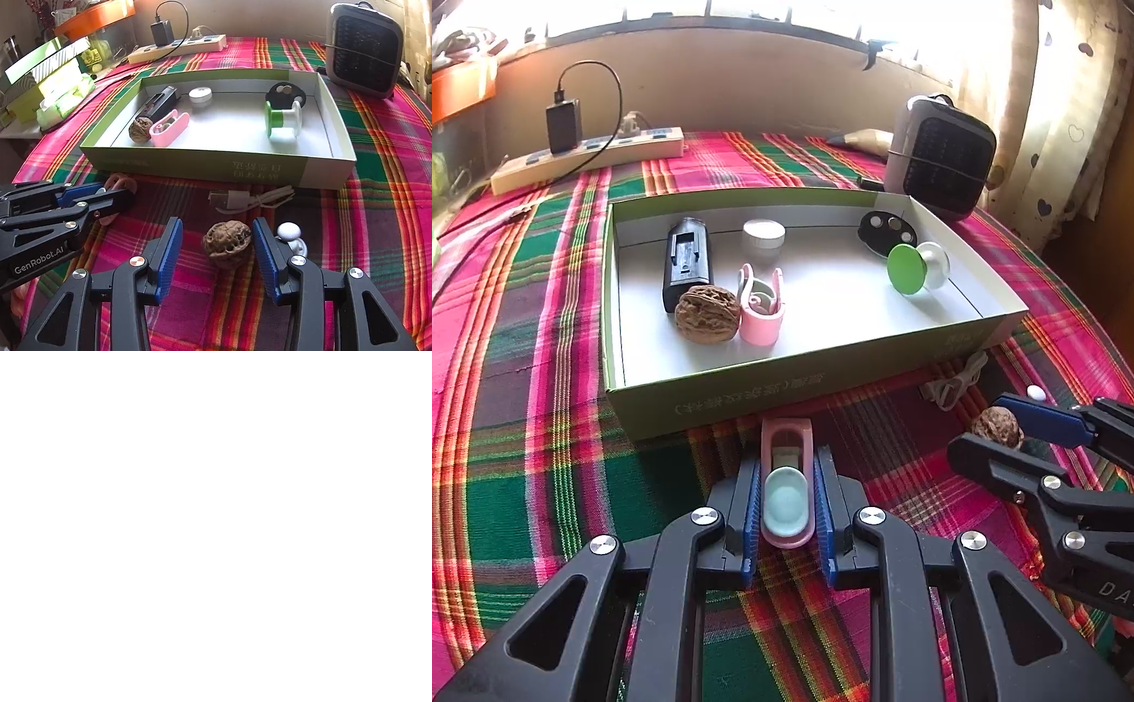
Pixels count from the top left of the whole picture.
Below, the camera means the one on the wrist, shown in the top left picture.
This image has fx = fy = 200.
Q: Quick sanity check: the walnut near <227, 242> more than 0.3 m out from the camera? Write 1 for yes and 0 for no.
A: 0
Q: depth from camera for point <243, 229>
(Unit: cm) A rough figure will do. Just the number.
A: 11
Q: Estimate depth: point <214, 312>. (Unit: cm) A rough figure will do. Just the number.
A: 10
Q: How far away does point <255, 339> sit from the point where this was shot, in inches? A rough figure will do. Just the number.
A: 3
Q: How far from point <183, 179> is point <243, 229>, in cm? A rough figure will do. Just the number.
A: 8
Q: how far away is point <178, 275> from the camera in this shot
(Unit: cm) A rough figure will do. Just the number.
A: 12
